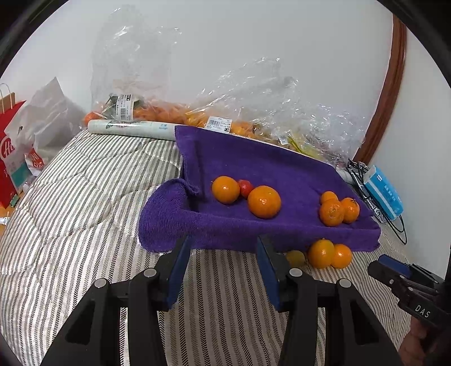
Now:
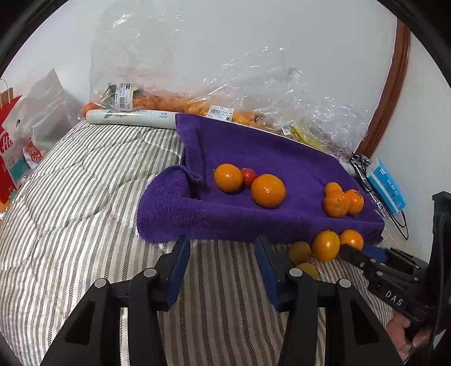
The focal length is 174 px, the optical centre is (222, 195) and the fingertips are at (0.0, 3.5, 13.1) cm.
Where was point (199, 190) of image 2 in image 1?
[197, 202]
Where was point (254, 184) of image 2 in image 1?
[251, 196]
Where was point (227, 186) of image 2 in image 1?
[224, 198]
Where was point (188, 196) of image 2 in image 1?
[187, 208]
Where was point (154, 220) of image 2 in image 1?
[155, 231]
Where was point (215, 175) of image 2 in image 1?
[213, 187]
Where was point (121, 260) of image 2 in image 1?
[123, 268]
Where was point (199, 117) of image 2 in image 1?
[197, 129]
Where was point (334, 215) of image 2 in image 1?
[329, 223]
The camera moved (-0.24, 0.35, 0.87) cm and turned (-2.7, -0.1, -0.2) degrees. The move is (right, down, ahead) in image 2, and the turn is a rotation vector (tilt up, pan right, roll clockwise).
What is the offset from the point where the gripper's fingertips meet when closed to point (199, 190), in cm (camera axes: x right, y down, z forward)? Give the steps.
Match in image 1: (197, 202)
Lens distortion: small
With the camera's turn undone = (197, 202) rotated by (2.7, 0.1, 0.2) degrees = (197, 194)
Parallax in y = 194 − 190 = 4 px, too small to triangulate
Estimated depth ≈ 18.7 cm
Right of the camera = (x − centre x) × depth ÷ focal length = (199 − 222) × 18.7 ÷ 174 = -2.5 cm
Down from the camera = (y − centre y) × depth ÷ focal length = (190 − 195) × 18.7 ÷ 174 = -0.5 cm
Offset = (right, down, depth) − fingertips = (-2.5, -0.5, 18.7) − (0.0, 3.5, 13.1) = (-2.5, -4.0, 5.6) cm
Between the fingers? no
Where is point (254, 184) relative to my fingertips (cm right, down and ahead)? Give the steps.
Match in image 1: (251, 196)
Lens distortion: small
With the camera's turn undone = (251, 196) rotated by (2.7, 0.1, 0.2) degrees = (251, 188)
Parallax in y = 188 − 184 = 4 px, too small to triangulate
Estimated depth ≈ 19.4 cm
Right of the camera = (x − centre x) × depth ÷ focal length = (254 − 222) × 19.4 ÷ 174 = 3.6 cm
Down from the camera = (y − centre y) × depth ÷ focal length = (184 − 195) × 19.4 ÷ 174 = -1.2 cm
Offset = (right, down, depth) − fingertips = (3.6, -1.2, 19.4) − (0.0, 3.5, 13.1) = (3.6, -4.7, 6.3) cm
Between the fingers? no
